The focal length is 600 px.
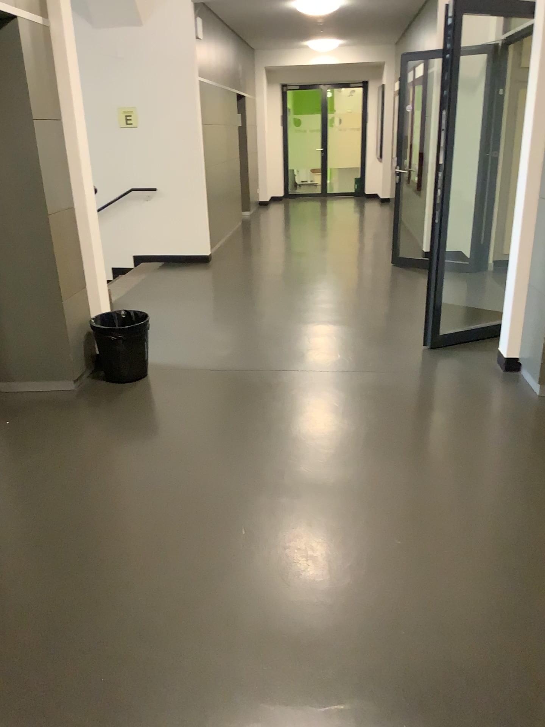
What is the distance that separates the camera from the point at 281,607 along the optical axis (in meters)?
2.02

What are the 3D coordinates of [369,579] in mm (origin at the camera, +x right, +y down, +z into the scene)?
(346, 792, 2139)

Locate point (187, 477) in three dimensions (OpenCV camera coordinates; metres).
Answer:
(-0.39, 0.57, 2.82)

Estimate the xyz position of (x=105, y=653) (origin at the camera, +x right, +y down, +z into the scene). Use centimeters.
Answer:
(-51, 92, 186)

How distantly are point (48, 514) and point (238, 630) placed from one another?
107 centimetres

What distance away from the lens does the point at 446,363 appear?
13.2 feet

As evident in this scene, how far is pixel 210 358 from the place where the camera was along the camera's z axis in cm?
429

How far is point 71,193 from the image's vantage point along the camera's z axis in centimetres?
366

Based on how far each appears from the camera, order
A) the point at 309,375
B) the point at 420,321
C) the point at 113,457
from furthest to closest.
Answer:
1. the point at 420,321
2. the point at 309,375
3. the point at 113,457

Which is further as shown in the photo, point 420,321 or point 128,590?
point 420,321

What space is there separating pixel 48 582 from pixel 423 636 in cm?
131

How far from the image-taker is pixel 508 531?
2375 mm

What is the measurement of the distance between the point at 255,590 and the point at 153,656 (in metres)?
0.41

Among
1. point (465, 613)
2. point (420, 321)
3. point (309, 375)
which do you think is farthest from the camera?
point (420, 321)

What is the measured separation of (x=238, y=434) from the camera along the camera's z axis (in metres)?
3.21

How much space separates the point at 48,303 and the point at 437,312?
262cm

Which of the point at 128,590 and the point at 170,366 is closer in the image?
the point at 128,590

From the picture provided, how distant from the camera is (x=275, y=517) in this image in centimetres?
251

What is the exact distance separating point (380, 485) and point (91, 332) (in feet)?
6.80

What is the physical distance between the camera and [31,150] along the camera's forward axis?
3.35m

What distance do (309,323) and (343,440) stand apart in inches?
77.2

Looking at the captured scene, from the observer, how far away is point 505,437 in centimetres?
309

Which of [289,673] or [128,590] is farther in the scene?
[128,590]
